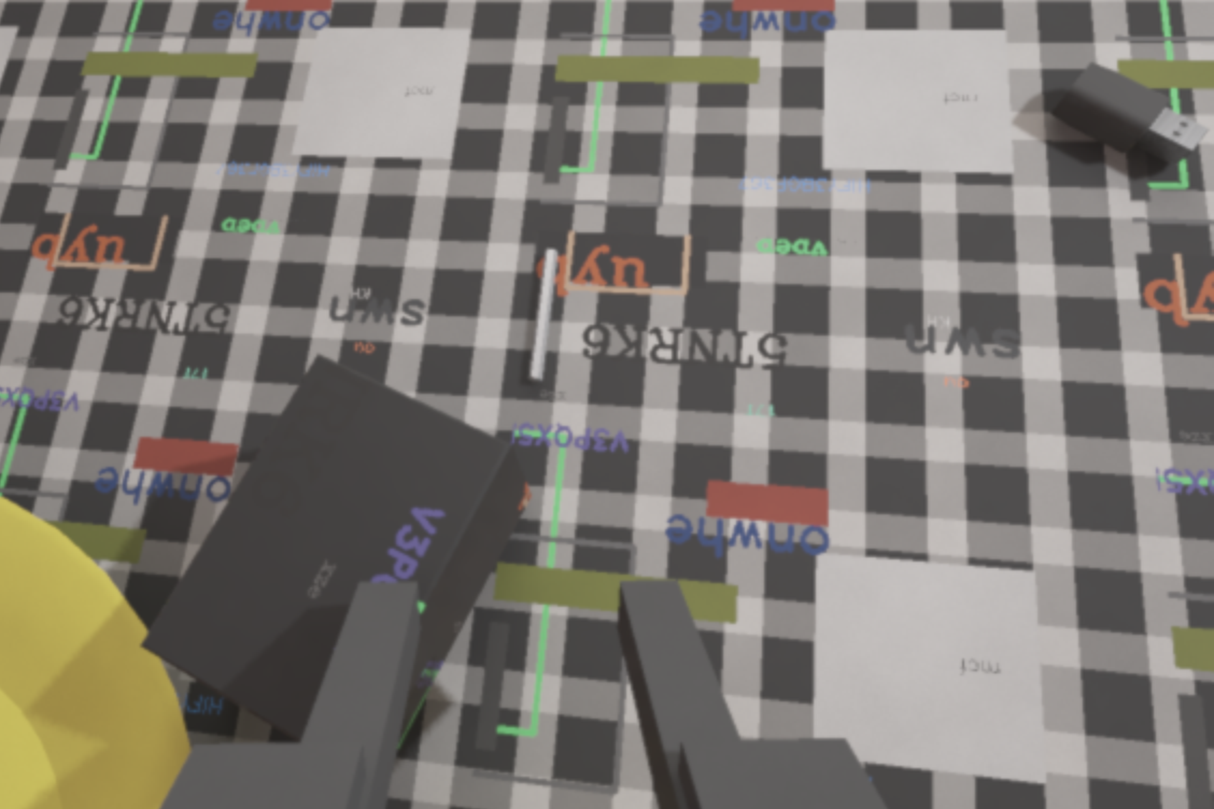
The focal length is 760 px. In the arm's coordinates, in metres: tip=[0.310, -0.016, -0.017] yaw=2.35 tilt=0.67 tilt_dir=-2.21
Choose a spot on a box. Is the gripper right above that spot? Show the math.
Box: at (332, 530)
Going straight down, the gripper lands at: (540, 623)
Offset right in the image ~ -0.039 m
Offset up in the image ~ 0.016 m
Image right, in the arm's axes = (cos(yaw), sin(yaw)) = (cos(2.35), sin(2.35)) = (-0.703, 0.711)
Image up, in the arm's axes = (-sin(yaw), cos(yaw)) = (-0.711, -0.703)
Move = offset right * image right + offset up * image up = -0.039 * (-0.703, 0.711) + 0.016 * (-0.711, -0.703) = (0.016, -0.039) m
Target = tip + move = (0.310, -0.016) + (0.016, -0.039) = (0.326, -0.055) m
Length of the move = sqrt(0.016**2 + (-0.039)**2) = 0.042 m
Lined up (within 0.02 m)? 0.042 >= 0.02, so no
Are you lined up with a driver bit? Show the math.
Driver bit: at (543, 317)
Going straight down, the gripper lands at: (540, 623)
Offset right in the image ~ 0.002 m
Offset up in the image ~ 0.083 m
Image right, in the arm's axes = (cos(yaw), sin(yaw)) = (cos(2.35), sin(2.35)) = (-0.703, 0.711)
Image up, in the arm's axes = (-sin(yaw), cos(yaw)) = (-0.711, -0.703)
Move = offset right * image right + offset up * image up = 0.002 * (-0.703, 0.711) + 0.083 * (-0.711, -0.703) = (-0.060, -0.057) m
Target = tip + move = (0.310, -0.016) + (-0.060, -0.057) = (0.250, -0.073) m
Length of the move = sqrt((-0.060)**2 + (-0.057)**2) = 0.083 m
Lined up (within 0.02 m)? 0.083 >= 0.02, so no
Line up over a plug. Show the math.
Plug: at (1126, 115)
Going straight down, the gripper lands at: (540, 623)
Offset right in the image ~ 0.156 m
Offset up in the image ~ 0.128 m
Image right, in the arm's axes = (cos(yaw), sin(yaw)) = (cos(2.35), sin(2.35)) = (-0.703, 0.711)
Image up, in the arm's axes = (-sin(yaw), cos(yaw)) = (-0.711, -0.703)
Move = offset right * image right + offset up * image up = 0.156 * (-0.703, 0.711) + 0.128 * (-0.711, -0.703) = (-0.201, 0.021) m
Target = tip + move = (0.310, -0.016) + (-0.201, 0.021) = (0.109, 0.005) m
Length of the move = sqrt((-0.201)**2 + 0.021**2) = 0.202 m
Lined up before the move (within 0.02 m)? 0.202 >= 0.02, so no
